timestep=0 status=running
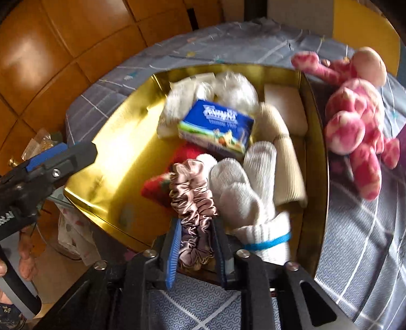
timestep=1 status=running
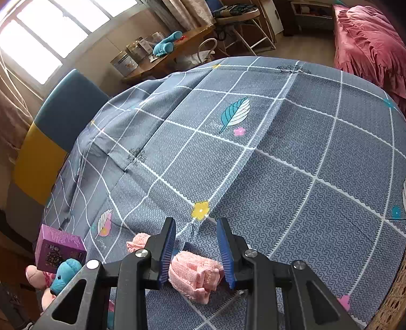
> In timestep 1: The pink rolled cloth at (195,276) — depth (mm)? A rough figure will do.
122 millimetres
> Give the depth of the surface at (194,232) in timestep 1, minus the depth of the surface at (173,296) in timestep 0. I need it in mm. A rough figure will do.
63 millimetres
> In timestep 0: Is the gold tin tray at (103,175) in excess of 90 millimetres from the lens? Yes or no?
yes
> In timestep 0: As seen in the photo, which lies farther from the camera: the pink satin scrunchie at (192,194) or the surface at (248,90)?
the surface at (248,90)
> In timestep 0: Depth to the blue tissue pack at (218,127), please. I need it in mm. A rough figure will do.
167 millimetres
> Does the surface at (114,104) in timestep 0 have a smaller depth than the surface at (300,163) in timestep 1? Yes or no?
no
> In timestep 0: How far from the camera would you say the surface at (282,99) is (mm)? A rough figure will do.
204 millimetres
